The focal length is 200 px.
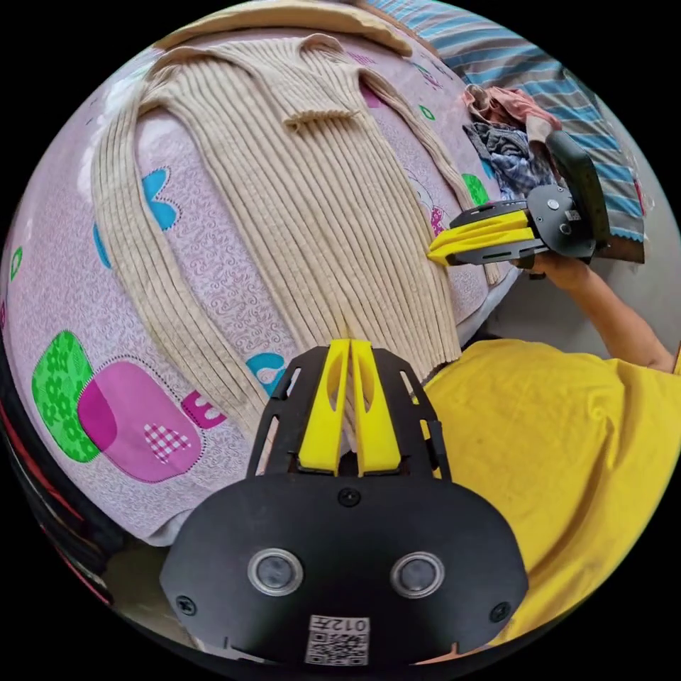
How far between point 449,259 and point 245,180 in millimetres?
226

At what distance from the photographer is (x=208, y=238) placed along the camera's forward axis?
13.3cm

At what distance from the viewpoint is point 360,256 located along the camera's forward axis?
0.604 feet

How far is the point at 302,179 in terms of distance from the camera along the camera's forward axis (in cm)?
14.6

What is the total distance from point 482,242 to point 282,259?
0.20 m

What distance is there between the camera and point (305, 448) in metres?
0.07

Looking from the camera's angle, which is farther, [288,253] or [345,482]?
[288,253]

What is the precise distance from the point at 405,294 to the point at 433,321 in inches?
2.33

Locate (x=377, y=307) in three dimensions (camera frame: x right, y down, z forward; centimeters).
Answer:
(3.5, -4.0, 20.2)

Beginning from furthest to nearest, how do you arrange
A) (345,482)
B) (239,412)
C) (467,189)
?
(467,189), (239,412), (345,482)

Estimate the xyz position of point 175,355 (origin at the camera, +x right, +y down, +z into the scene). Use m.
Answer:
(-0.142, 0.007, 0.134)

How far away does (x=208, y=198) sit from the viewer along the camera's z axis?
123 millimetres

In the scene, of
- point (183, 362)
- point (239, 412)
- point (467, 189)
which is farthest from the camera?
point (467, 189)

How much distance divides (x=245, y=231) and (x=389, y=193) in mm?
161

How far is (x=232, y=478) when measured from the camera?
0.550 feet

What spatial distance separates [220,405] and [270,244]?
0.490ft

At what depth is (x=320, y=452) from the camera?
65 mm

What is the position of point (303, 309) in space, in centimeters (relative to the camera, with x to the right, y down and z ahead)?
(-3.6, -3.3, 17.4)

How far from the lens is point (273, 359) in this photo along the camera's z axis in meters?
0.17

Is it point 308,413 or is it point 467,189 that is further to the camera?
point 467,189

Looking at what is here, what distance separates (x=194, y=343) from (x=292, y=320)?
0.09 metres

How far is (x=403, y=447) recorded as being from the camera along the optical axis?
66 millimetres
